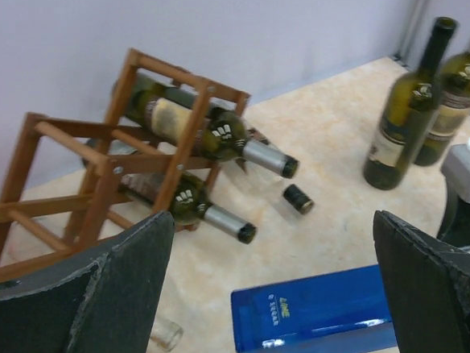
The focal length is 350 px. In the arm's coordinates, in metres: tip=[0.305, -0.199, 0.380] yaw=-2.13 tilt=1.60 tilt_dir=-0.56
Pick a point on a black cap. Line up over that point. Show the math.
Black cap: at (295, 197)
Where the gripper would land: (269, 348)
Offset right in the picture ~ 0.040 m
Offset up in the picture ~ 0.256 m
Picture right, in the arm's axes = (cos(yaw), sin(yaw)) = (cos(-2.13), sin(-2.13)) = (-0.531, -0.848)
Picture up, in the arm's axes = (-sin(yaw), cos(yaw)) = (0.848, -0.531)
Move = offset right * picture right + offset up * picture up = 0.040 * (-0.531, -0.848) + 0.256 * (0.848, -0.531) = (0.196, -0.170) m
New position = tip + move = (0.305, -0.199) + (0.196, -0.170) = (0.501, -0.369) m
Length of the move = sqrt(0.196**2 + (-0.170)**2) = 0.259 m
Lined up before moving (within 0.02 m)? 0.259 >= 0.02, so no
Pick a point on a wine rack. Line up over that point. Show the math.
Wine rack: at (172, 164)
Where the gripper would land: (269, 348)
Offset right in the picture ~ -0.121 m
Offset up in the picture ~ 0.209 m
Picture right, in the arm's axes = (cos(yaw), sin(yaw)) = (cos(-2.13), sin(-2.13)) = (-0.531, -0.848)
Picture up, in the arm's axes = (-sin(yaw), cos(yaw)) = (0.848, -0.531)
Move = offset right * picture right + offset up * picture up = -0.121 * (-0.531, -0.848) + 0.209 * (0.848, -0.531) = (0.241, -0.008) m
New position = tip + move = (0.305, -0.199) + (0.241, -0.008) = (0.546, -0.207) m
Length of the move = sqrt(0.241**2 + (-0.008)**2) = 0.241 m
Lined up before moving (within 0.02 m)? 0.241 >= 0.02, so no
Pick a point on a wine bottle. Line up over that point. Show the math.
Wine bottle: at (194, 209)
Where the gripper would land: (269, 348)
Offset right in the picture ~ -0.105 m
Offset up in the picture ~ 0.198 m
Picture right, in the arm's axes = (cos(yaw), sin(yaw)) = (cos(-2.13), sin(-2.13)) = (-0.531, -0.848)
Picture up, in the arm's axes = (-sin(yaw), cos(yaw)) = (0.848, -0.531)
Move = offset right * picture right + offset up * picture up = -0.105 * (-0.531, -0.848) + 0.198 * (0.848, -0.531) = (0.224, -0.016) m
New position = tip + move = (0.305, -0.199) + (0.224, -0.016) = (0.529, -0.215) m
Length of the move = sqrt(0.224**2 + (-0.016)**2) = 0.225 m
Lined up before moving (within 0.02 m)? 0.225 >= 0.02, so no
